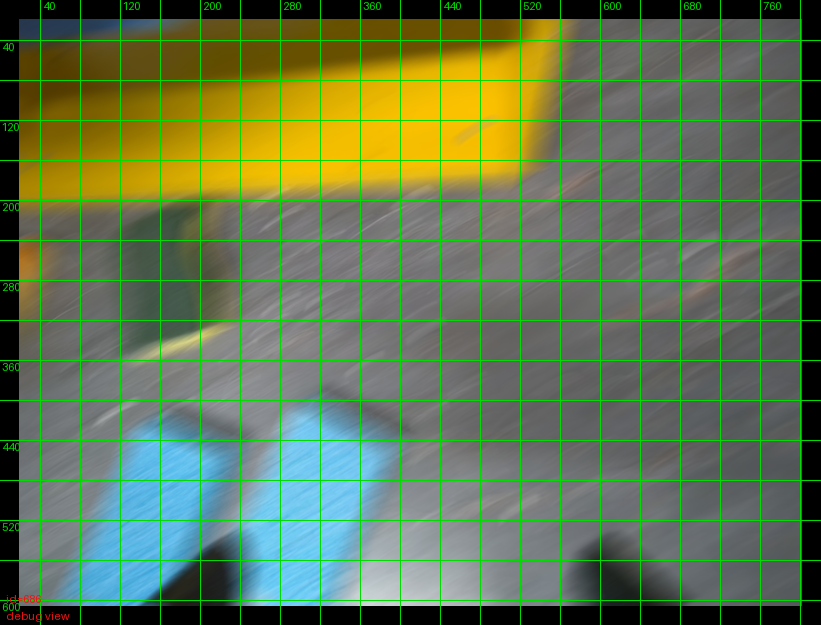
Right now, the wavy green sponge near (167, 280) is 11.4 in from the gripper tips.
